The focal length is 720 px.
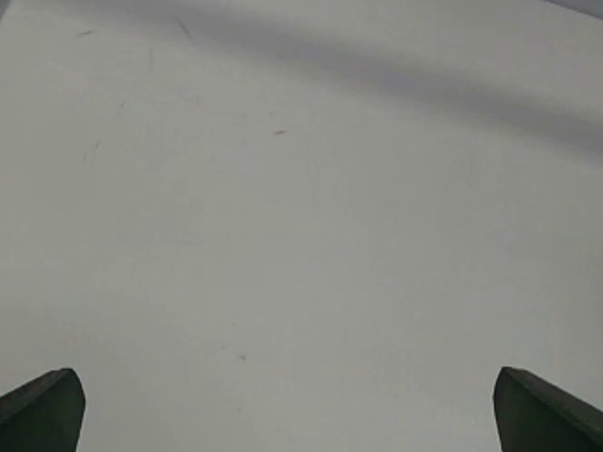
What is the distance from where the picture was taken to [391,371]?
44.7cm

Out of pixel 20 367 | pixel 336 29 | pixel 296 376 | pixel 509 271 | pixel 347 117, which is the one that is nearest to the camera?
pixel 20 367

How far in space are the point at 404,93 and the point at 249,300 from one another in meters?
0.238

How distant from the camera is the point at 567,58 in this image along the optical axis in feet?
2.209

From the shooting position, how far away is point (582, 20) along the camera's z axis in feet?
2.341

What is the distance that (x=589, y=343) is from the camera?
0.498 metres

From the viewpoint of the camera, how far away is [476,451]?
43.1cm

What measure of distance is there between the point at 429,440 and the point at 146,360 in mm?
178

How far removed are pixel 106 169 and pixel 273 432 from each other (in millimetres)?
207

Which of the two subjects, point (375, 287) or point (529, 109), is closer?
point (375, 287)

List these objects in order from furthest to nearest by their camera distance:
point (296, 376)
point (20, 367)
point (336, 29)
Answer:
point (336, 29), point (296, 376), point (20, 367)

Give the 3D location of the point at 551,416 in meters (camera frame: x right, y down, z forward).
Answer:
(0.042, 0.032, 0.118)

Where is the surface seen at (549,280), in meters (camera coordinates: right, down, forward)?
(0.182, 0.040, 0.521)

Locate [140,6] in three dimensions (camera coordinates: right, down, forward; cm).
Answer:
(-12.5, -16.9, 57.0)

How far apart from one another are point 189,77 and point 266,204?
12.2 centimetres

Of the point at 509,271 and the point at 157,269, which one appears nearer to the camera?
the point at 157,269

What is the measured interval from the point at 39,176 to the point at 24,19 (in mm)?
142

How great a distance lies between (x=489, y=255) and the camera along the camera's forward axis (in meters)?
0.521

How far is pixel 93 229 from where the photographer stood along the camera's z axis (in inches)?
17.75

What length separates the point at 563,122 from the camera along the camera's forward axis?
0.623 meters

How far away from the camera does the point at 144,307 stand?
1.410ft

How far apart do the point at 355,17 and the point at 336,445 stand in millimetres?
375

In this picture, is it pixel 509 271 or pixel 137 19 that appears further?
pixel 137 19
